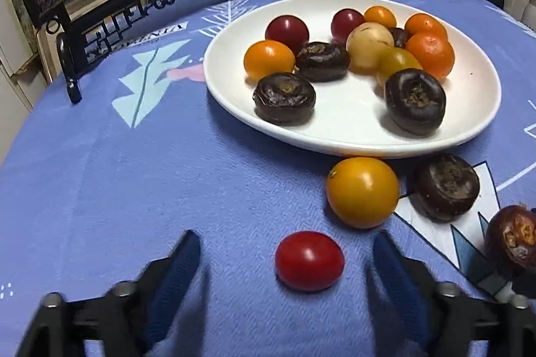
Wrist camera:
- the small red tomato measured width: 0.032 m
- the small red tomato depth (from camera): 0.111 m
